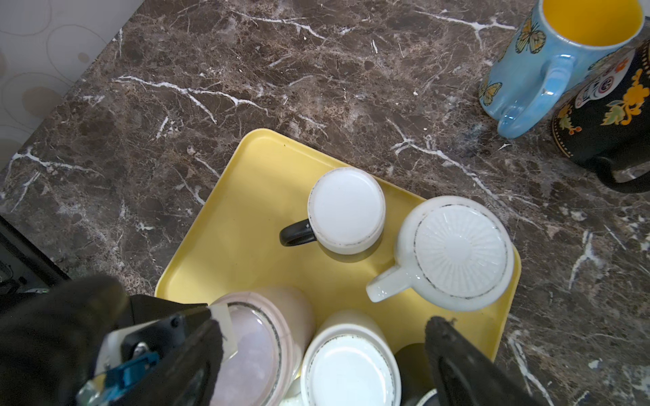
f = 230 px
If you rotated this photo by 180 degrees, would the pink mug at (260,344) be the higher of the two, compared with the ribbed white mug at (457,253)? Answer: Yes
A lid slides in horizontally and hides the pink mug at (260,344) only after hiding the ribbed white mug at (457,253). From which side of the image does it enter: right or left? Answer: Right
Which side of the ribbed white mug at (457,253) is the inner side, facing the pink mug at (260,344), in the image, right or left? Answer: Left
